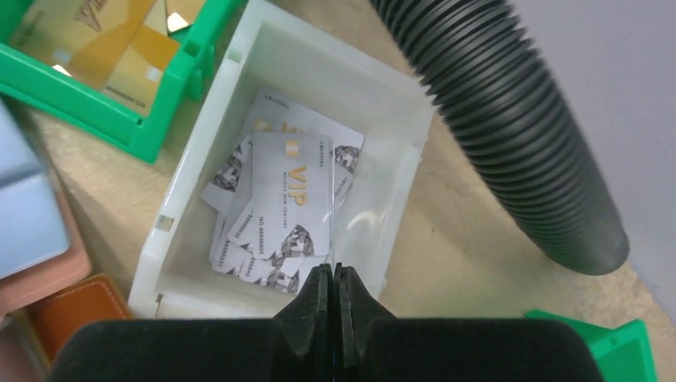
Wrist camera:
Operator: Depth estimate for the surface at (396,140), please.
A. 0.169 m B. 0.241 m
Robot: B. 0.241 m
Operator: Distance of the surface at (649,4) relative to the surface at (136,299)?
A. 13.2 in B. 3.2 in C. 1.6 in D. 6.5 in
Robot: A. 13.2 in
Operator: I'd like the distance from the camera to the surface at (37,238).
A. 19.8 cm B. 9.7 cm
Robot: A. 19.8 cm
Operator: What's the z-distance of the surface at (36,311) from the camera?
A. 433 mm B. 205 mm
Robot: B. 205 mm
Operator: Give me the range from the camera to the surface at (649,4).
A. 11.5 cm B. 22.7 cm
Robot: B. 22.7 cm
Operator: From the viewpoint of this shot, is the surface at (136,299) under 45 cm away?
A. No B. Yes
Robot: B. Yes
